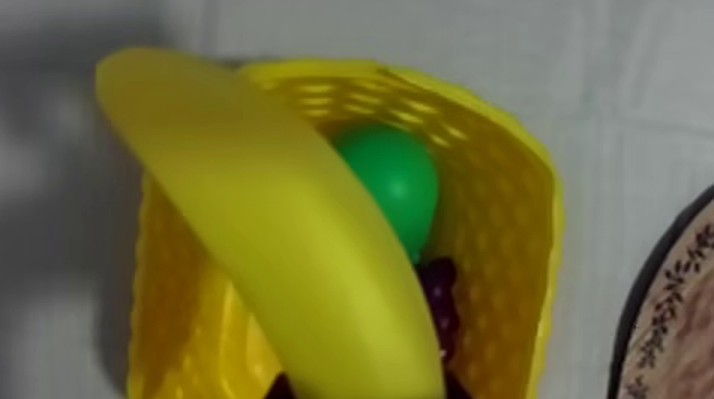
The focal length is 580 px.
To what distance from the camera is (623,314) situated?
37.1 cm

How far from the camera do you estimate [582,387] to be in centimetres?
37.1

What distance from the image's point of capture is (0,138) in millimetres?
344

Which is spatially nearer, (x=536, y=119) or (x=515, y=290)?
(x=515, y=290)

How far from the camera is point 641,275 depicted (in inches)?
14.65

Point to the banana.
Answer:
[281, 273]

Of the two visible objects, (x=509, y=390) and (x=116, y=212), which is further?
(x=116, y=212)

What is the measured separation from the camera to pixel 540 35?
1.204 ft

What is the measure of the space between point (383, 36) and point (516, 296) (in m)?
0.181

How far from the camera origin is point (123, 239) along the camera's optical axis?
35.1 centimetres

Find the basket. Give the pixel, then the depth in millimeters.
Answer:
[509, 273], 297 millimeters

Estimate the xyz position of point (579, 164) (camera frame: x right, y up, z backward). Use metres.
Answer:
(0.149, 0.024, -0.369)

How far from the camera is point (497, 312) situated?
30.2 centimetres

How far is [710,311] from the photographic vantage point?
36.7 cm

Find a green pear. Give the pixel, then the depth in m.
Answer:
[390,179], 0.299 m

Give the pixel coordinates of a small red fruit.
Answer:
[437,296]

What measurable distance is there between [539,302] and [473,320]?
5.8cm

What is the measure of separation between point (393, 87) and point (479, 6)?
13.4cm

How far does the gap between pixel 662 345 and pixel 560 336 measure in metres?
0.078

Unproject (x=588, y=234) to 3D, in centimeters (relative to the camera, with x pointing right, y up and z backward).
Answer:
(15.7, -2.3, -37.1)
